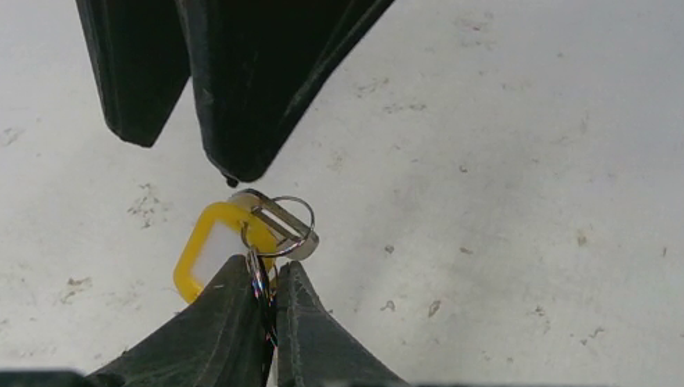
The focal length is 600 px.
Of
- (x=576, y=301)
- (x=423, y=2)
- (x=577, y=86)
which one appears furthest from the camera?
(x=423, y=2)

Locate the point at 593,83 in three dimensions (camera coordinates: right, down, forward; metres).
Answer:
(0.175, -0.077, 0.437)

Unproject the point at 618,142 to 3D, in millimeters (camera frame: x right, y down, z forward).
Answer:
(176, -33, 401)

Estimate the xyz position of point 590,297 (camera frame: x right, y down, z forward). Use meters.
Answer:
(0.131, 0.056, 0.330)

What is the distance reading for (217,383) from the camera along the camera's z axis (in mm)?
74

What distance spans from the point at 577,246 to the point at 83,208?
30.6cm

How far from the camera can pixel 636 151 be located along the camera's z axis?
39.5 centimetres

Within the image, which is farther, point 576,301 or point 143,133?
point 576,301

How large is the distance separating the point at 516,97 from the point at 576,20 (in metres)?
0.105

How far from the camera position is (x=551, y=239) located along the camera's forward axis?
13.97 inches

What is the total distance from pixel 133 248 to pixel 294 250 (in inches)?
9.68

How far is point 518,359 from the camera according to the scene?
30.8cm

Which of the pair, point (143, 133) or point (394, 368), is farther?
point (394, 368)

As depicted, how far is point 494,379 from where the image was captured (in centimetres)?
30.2

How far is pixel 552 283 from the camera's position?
1.103ft

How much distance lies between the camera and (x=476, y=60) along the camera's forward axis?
461 millimetres

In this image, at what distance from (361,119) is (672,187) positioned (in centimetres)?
19.6

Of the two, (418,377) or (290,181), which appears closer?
(418,377)

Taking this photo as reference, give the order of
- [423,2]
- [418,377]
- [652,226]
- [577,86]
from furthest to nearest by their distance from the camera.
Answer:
[423,2] > [577,86] > [652,226] > [418,377]

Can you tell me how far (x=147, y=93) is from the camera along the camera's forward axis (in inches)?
6.05

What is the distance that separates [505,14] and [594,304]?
0.263m

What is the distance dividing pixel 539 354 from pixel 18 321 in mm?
288

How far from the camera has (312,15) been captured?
0.116 m
